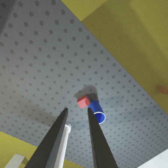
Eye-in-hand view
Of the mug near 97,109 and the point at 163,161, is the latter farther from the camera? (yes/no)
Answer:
Yes
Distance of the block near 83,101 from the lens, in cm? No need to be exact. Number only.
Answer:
32
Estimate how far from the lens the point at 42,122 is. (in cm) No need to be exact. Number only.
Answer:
39
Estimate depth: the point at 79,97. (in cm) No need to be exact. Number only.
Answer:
35
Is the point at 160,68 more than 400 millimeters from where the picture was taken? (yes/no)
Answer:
Yes
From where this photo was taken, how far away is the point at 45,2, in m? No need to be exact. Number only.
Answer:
0.23
